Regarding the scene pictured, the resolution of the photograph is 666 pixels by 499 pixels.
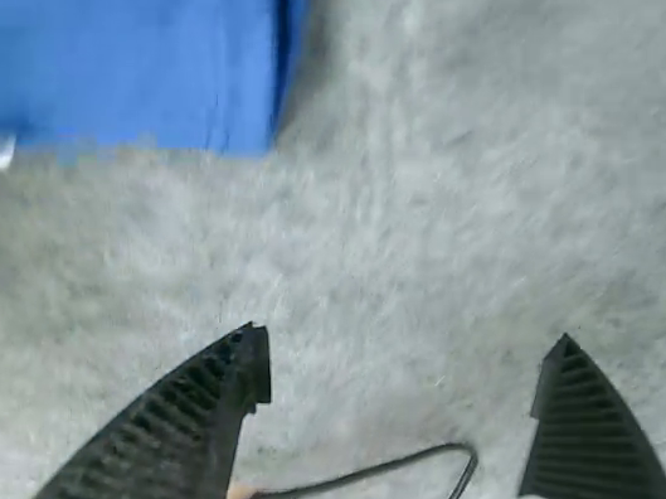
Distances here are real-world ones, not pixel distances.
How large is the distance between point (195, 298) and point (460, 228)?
0.332ft

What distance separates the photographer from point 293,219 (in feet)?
0.65

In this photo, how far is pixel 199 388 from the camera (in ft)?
0.35

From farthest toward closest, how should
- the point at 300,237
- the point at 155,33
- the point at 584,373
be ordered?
1. the point at 300,237
2. the point at 155,33
3. the point at 584,373

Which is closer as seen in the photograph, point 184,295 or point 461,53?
point 461,53

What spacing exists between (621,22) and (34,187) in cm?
18.9

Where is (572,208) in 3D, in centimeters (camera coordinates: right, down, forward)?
(7.8, -1.3, 19.0)

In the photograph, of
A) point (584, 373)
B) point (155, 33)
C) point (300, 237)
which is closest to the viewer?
point (584, 373)

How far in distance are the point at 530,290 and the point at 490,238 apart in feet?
0.09

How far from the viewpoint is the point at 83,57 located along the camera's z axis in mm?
168

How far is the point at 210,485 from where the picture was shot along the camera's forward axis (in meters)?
0.09

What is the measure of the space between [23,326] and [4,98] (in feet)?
0.32

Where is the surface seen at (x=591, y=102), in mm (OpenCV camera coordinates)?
(76, -43, 173)

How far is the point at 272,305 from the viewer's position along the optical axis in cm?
21.7

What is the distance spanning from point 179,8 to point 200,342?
0.13 meters

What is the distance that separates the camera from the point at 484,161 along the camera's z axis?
18.3cm

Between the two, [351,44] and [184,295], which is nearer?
[351,44]

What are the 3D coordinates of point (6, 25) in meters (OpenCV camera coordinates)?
(-0.094, -0.064, 0.163)

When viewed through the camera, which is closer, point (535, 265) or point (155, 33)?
point (155, 33)

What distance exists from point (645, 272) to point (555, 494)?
142 millimetres

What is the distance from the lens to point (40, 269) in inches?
8.40

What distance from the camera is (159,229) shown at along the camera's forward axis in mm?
202

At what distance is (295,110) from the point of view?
0.18 m
